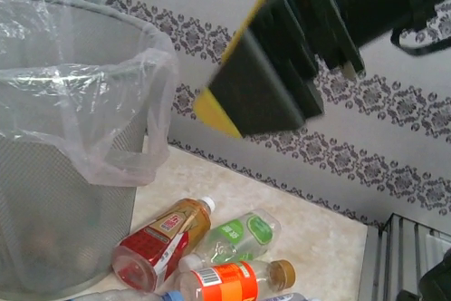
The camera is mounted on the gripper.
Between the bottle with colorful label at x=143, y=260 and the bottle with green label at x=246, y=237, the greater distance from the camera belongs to the bottle with green label.
